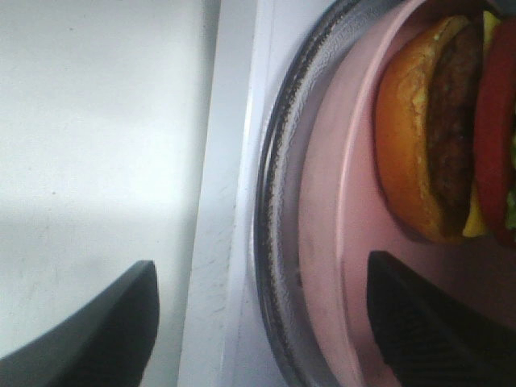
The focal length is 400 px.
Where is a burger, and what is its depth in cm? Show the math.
Pixel: (439, 130)
Endpoints: (445, 18), (445, 242)
Size in the image = 242 - 18 = 224 px
Physical size ~ 10.1 cm
Distance from the camera = focal length * physical size / size in the image = 400 * 10.1 / 224 = 18.0 cm
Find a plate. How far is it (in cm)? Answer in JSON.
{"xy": [339, 243], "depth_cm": 13.4}
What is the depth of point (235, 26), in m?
0.165
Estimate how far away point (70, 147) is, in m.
0.161
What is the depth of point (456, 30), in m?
0.179
